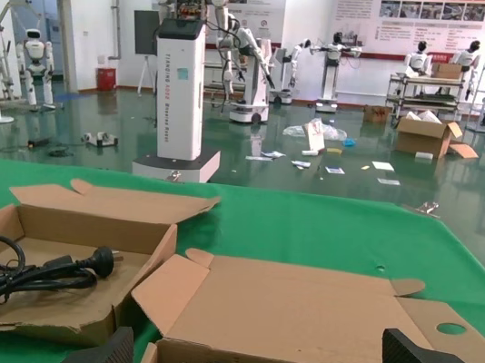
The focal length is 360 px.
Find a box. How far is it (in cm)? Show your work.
Pixel: (302, 328)
Edges: (153, 322), (478, 334)
Span in the image = sqrt((478 - 153)^2 + (334 - 322)^2) = 325 px
Real span: about 29.9 cm
Depth = focal length * real span / span in the image = 360 * 29.9 / 325 = 33.1 cm
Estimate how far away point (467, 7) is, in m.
5.648
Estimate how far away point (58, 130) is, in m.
4.667
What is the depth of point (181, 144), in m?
2.489
